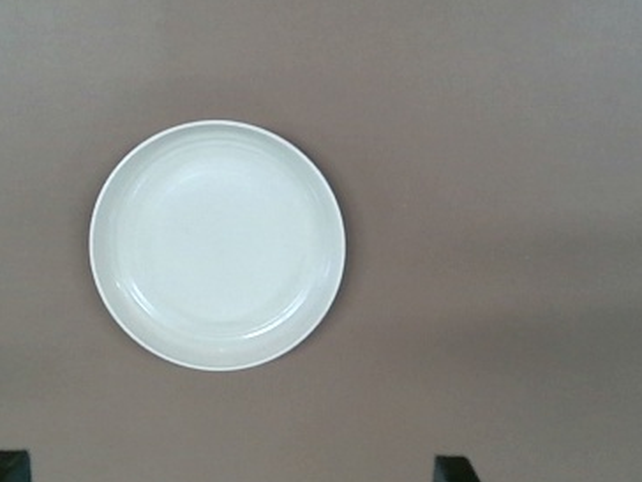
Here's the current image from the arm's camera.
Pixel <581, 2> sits 0.52 m from the camera.
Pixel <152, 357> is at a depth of 0.57 m.
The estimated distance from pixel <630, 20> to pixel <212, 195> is 0.35 m.
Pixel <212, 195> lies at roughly 0.54 m from the camera.
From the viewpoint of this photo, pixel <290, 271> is 0.55 m away.
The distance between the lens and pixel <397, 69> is 0.53 m.
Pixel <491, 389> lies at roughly 0.58 m from the camera.
